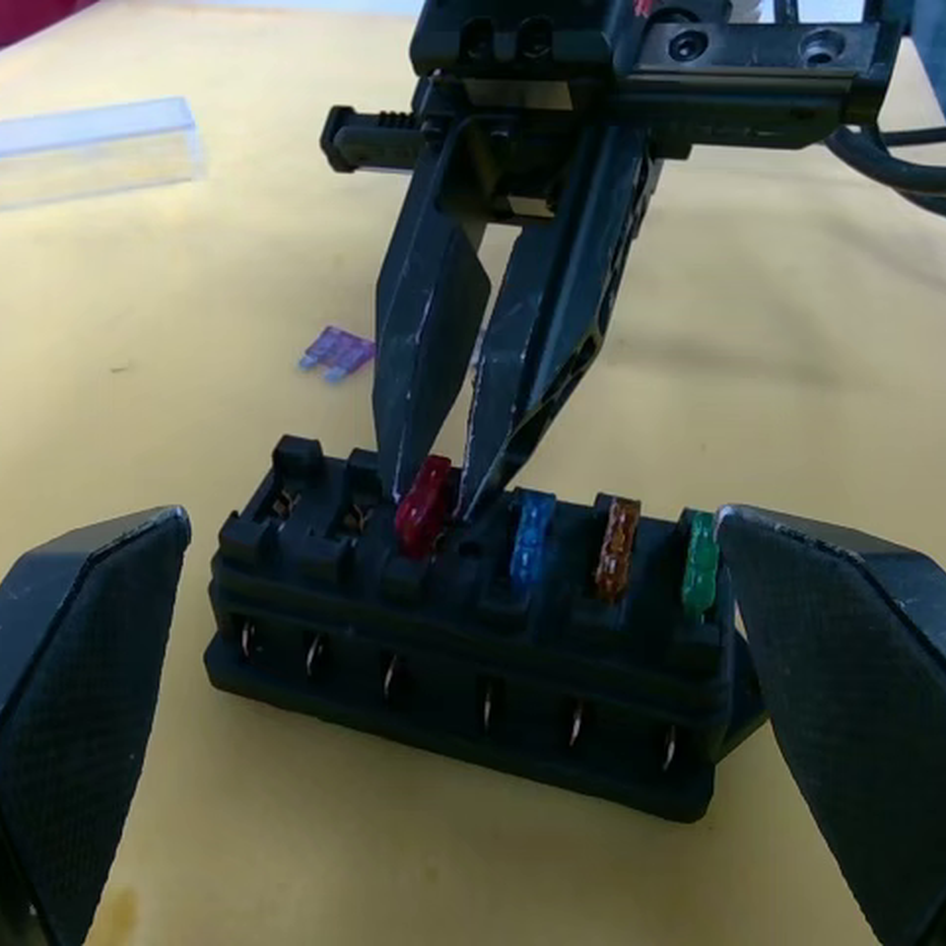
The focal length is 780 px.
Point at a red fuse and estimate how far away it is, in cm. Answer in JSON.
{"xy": [426, 503], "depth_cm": 14.3}
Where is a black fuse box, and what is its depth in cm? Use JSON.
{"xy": [552, 684], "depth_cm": 12.9}
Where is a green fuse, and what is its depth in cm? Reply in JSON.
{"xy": [698, 556], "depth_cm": 12.7}
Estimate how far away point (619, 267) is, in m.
0.139
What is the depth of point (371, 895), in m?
0.129
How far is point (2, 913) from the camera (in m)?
0.061
